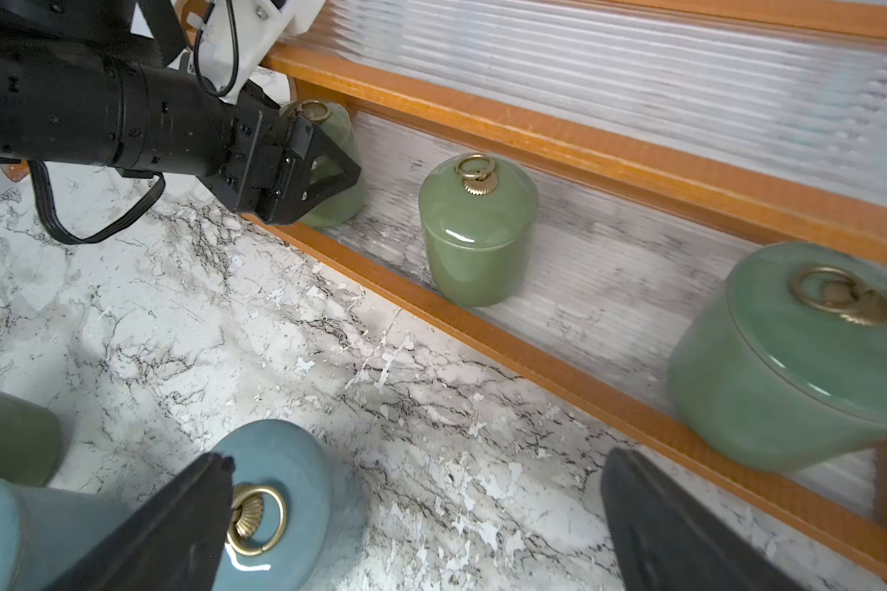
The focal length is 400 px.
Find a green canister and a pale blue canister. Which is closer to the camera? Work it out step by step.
Green canister: at (477, 191), depth: about 23.4 cm
Pale blue canister: at (289, 468), depth: about 18.2 cm
Depths: 18.2 < 23.4
Answer: pale blue canister
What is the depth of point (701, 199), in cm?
15.0
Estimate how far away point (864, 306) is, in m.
0.156
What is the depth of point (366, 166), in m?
0.408
